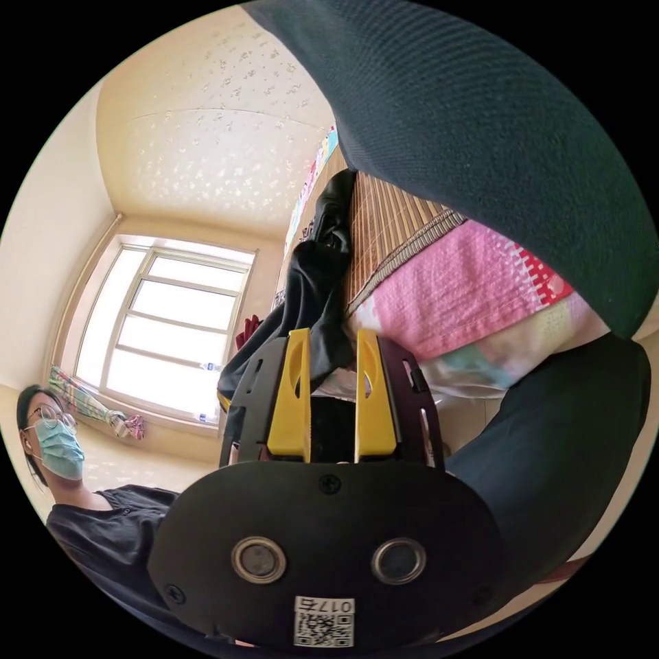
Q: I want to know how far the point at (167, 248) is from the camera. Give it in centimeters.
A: The point at (167, 248) sits about 207.4 cm away.
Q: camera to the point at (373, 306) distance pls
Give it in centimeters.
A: The point at (373, 306) sits about 20.4 cm away.
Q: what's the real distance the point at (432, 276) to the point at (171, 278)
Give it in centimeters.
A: Approximately 317.3 cm.
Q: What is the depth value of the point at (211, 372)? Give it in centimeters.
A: The camera is 207.0 cm from the point at (211, 372).
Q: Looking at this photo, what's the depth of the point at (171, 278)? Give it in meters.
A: About 2.114 m from the camera.
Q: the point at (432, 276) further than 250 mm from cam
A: Nope
